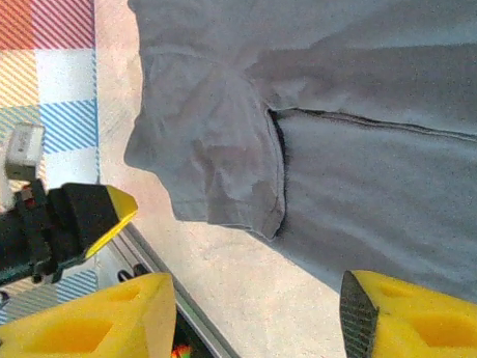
> Locate the t-shirt and estimate the distance from the camera (millimeters).
(412, 76), 215 mm
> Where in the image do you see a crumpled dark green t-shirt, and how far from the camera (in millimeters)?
There isn't a crumpled dark green t-shirt in this view.
